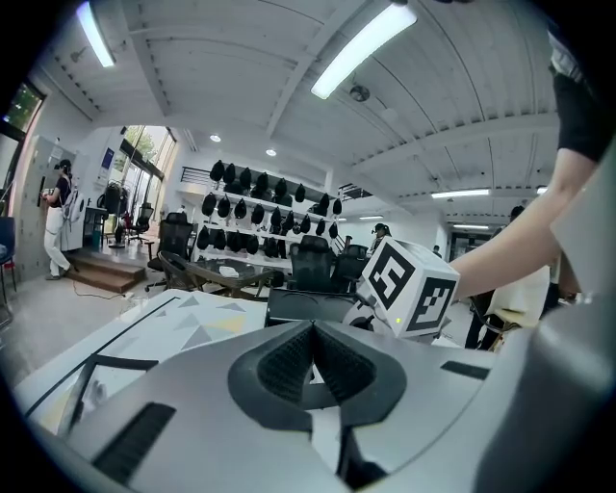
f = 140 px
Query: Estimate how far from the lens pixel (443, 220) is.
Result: 12.2 feet
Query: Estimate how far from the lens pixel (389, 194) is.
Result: 12.1 feet
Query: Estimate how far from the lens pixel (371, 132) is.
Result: 6.0 feet
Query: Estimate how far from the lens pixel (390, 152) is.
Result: 6.9 feet
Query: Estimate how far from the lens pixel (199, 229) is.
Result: 4.8 feet
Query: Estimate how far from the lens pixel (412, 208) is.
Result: 13.4 feet
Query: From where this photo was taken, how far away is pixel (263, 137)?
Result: 7.1 feet
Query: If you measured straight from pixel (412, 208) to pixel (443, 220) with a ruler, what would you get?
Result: 3.8 feet
